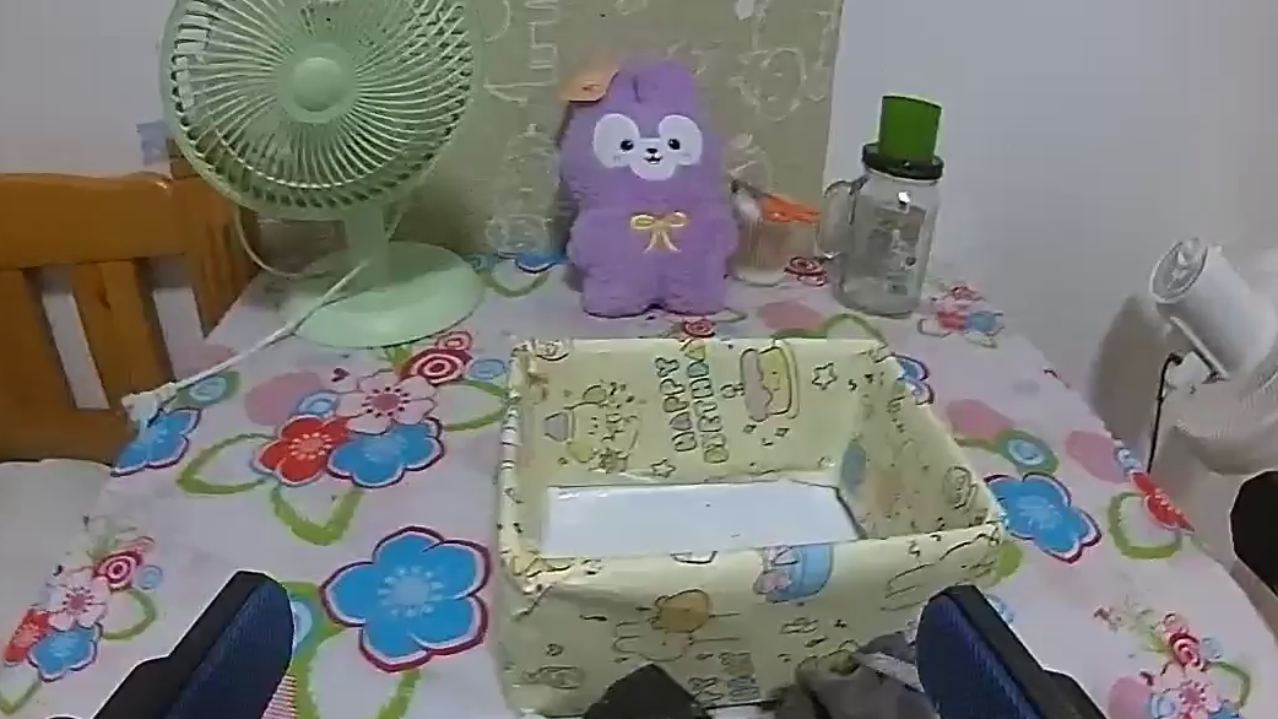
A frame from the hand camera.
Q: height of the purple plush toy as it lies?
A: about 0.166 m
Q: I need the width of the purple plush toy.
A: about 0.127 m
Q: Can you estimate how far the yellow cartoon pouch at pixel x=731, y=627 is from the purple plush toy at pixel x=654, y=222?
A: about 0.389 m
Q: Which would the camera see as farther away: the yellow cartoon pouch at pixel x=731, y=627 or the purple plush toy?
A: the purple plush toy
